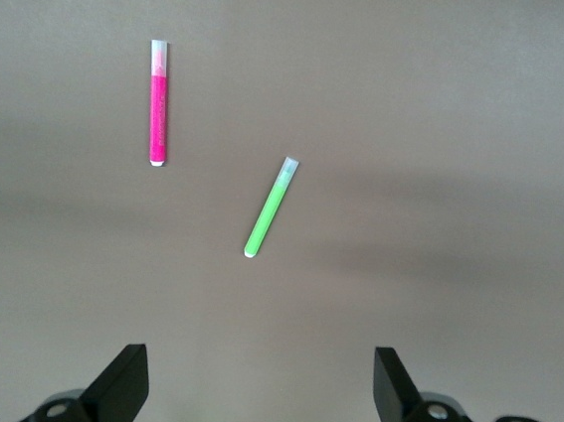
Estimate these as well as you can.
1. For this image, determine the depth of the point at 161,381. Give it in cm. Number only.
55.0
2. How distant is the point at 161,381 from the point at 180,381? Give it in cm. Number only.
2.7
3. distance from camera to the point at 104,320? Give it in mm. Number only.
518
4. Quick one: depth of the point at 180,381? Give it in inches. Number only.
21.7
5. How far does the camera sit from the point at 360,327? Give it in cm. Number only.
51.7
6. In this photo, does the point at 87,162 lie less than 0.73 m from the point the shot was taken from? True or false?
true
